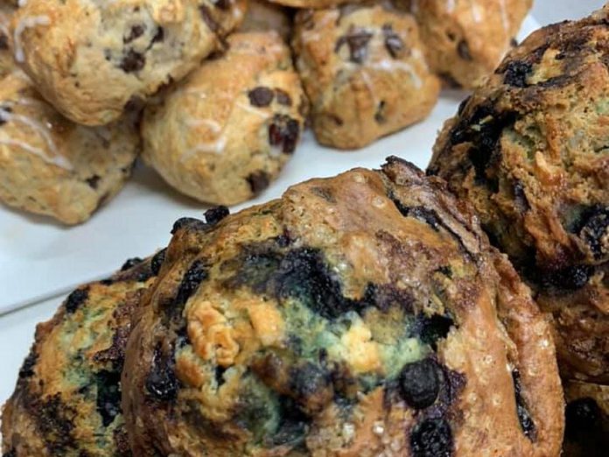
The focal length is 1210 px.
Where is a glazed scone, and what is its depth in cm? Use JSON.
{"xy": [229, 122], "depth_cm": 37.1}
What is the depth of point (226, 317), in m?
0.185
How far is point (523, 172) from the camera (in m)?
0.212
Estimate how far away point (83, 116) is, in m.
0.353
